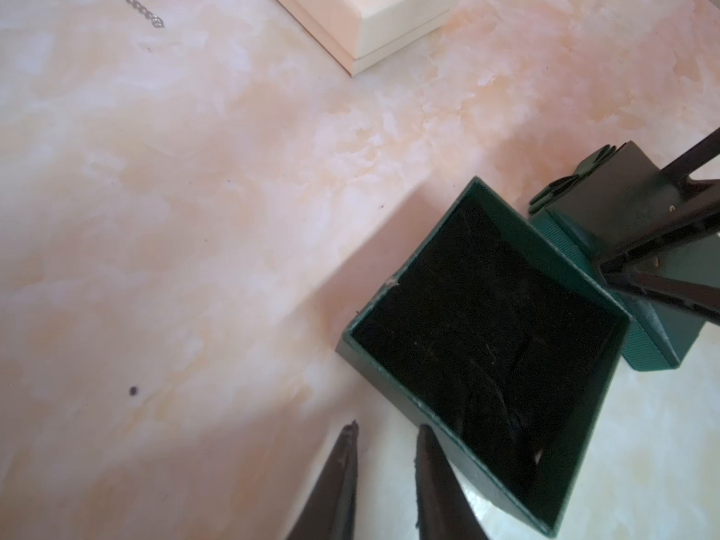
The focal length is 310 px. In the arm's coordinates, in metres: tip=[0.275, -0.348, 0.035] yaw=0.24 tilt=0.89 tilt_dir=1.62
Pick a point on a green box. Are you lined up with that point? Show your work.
Green box: pixel (485, 339)
Spot straight below the gripper: (374, 430)
Offset right in the image ≈ 0.041 m
Offset up in the image ≈ 0.030 m
Image right, in the arm's axes = (cos(yaw), sin(yaw)) = (cos(0.24), sin(0.24)) = (0.971, 0.238)
Image up, in the arm's axes = (-sin(yaw), cos(yaw)) = (-0.238, 0.971)
Move = offset right × image right + offset up × image up = 0.041 × (0.971, 0.238) + 0.030 × (-0.238, 0.971) = (0.033, 0.039) m
New position = tip + move = (0.275, -0.348) + (0.033, 0.039) = (0.308, -0.309) m
Distance to move = √(0.033² + 0.039²) = 0.051 m
Lined up (within 0.02 m)? 0.051 ≥ 0.02, so no
